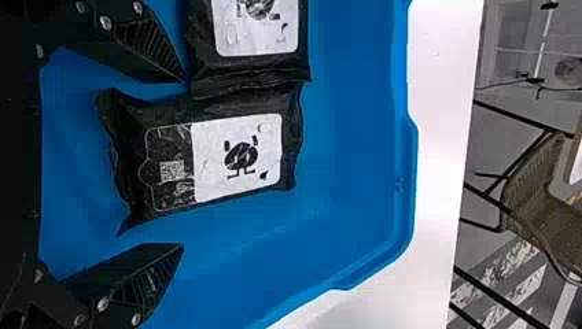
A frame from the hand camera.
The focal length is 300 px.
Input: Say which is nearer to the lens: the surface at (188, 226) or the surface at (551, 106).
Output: the surface at (188, 226)
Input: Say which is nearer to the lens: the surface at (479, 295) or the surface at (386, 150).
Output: the surface at (386, 150)
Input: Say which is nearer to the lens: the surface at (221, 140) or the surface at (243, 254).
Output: the surface at (221, 140)
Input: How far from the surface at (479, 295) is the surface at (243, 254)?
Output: approx. 125.3 inches
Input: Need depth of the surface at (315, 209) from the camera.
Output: approx. 11.4 inches
